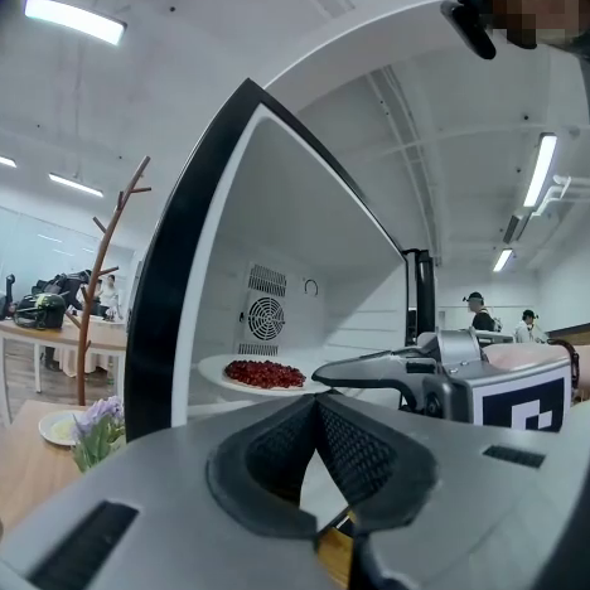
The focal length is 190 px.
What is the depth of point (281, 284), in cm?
39.1
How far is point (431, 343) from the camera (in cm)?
14.8
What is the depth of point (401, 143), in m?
1.719
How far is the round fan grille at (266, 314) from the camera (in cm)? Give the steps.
Actual size ≈ 7.9 cm
Opposite edges: (266, 298), (266, 339)
Apparent size = 339 - 298 = 41 px
Distance from the camera = focal length × actual size / apparent size = 190 × 7.9 / 41 = 36.6 cm
